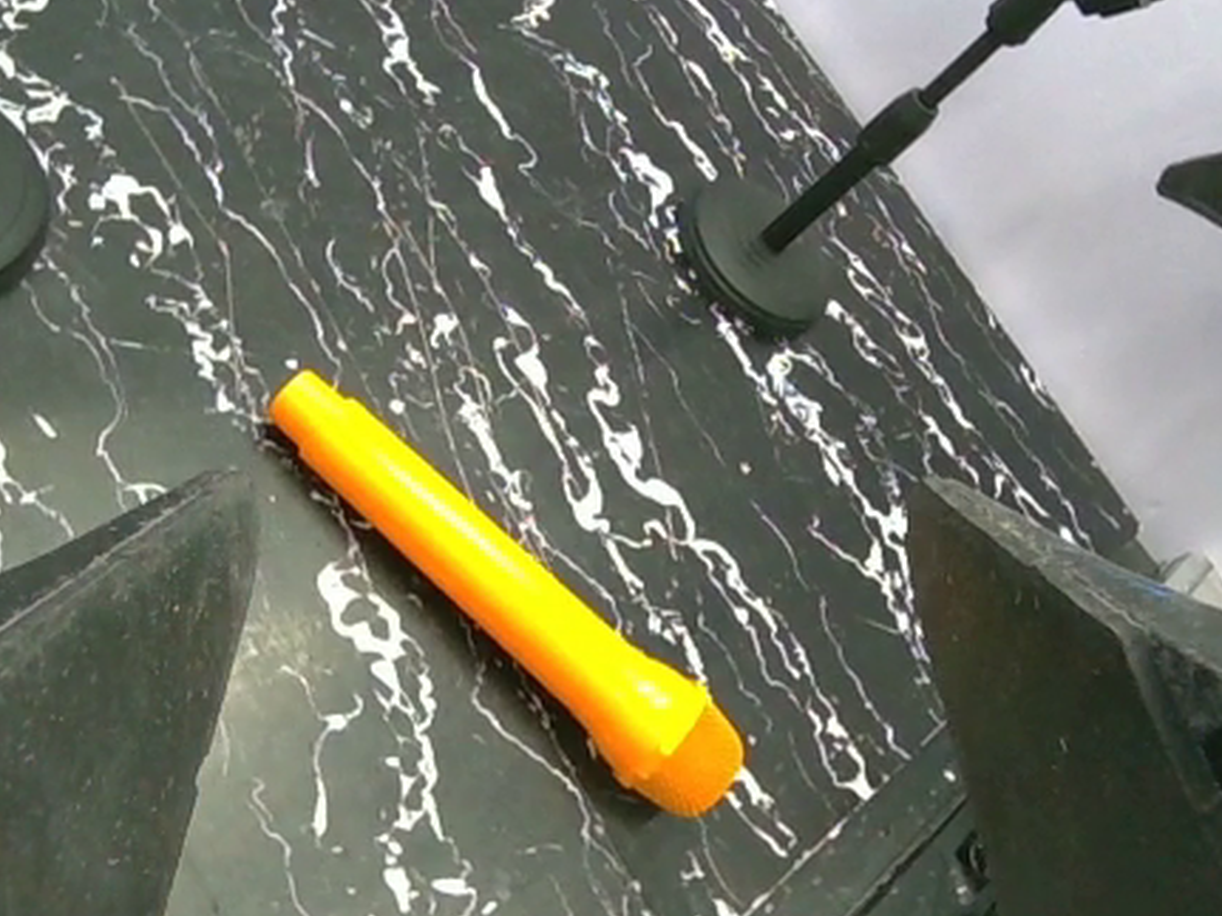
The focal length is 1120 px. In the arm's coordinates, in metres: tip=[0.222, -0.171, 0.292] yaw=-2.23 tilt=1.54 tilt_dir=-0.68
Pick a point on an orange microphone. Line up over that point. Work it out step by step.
Orange microphone: at (656, 724)
Going straight down, the gripper lands at: (91, 897)
Offset right in the image ≈ 0.178 m
Offset up in the image ≈ 0.075 m
Image right, in the arm's axes = (cos(yaw), sin(yaw)) = (cos(-2.23), sin(-2.23)) = (-0.612, -0.790)
Image up, in the arm's axes = (-sin(yaw), cos(yaw)) = (0.790, -0.612)
Move = offset right * image right + offset up * image up = 0.178 * (-0.612, -0.790) + 0.075 * (0.790, -0.612) = (-0.050, -0.187) m
New position = tip + move = (0.222, -0.171) + (-0.050, -0.187) = (0.172, -0.358) m
Length of the move = sqrt((-0.050)^2 + (-0.187)^2) = 0.194 m
Lined up before moving (within 0.02 m)? 0.194 >= 0.02, so no
